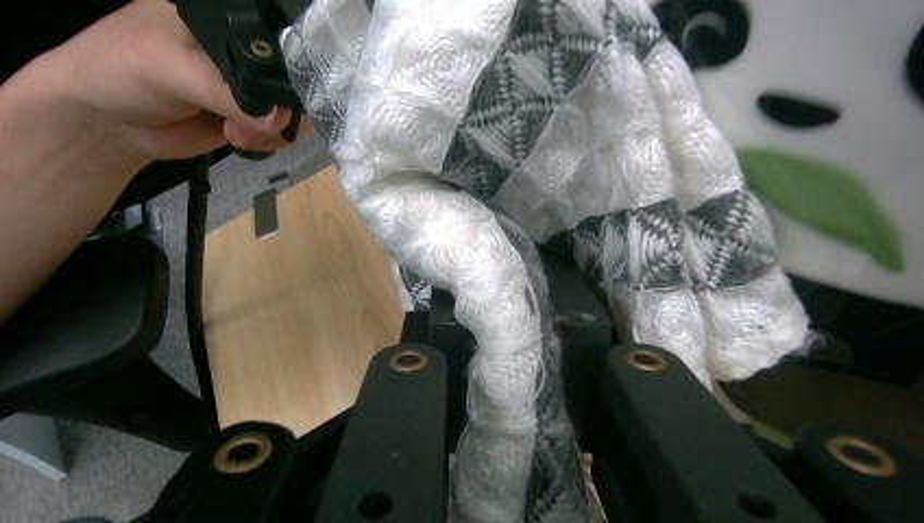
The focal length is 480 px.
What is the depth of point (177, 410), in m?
0.397
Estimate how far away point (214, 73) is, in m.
0.166
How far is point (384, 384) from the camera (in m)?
0.068
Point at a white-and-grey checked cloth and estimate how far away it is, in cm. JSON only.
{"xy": [565, 173], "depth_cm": 8.0}
